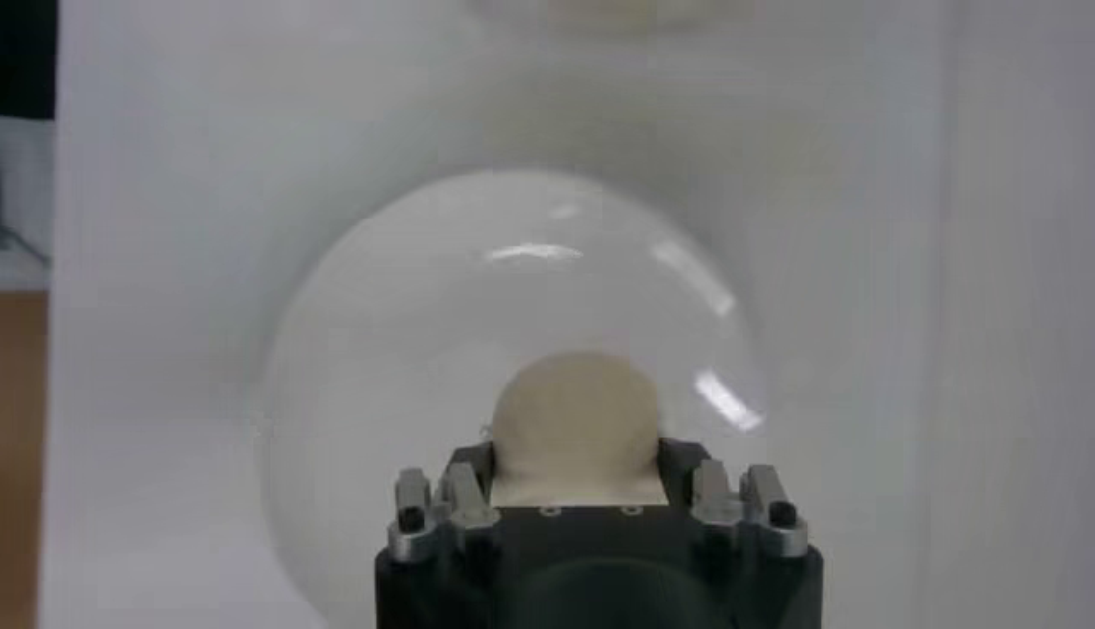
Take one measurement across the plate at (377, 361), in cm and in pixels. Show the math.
True size ≈ 29.1 cm
Opposite edges: (264, 462), (718, 274)
Size in pixels = √((718 - 264)² + (462 - 274)²) = 491 px
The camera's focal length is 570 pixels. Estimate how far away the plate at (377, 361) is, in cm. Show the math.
Distance from the camera = focal length · true size / size in pixels = 570 · 29.1 / 491 = 33.8 cm
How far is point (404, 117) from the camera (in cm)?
34.1
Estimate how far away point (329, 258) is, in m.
0.307
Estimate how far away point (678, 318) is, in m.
0.369
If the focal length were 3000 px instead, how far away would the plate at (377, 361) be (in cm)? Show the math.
Distance from the camera = focal length · true size / size in pixels = 3000 · 29.1 / 491 = 177.8 cm
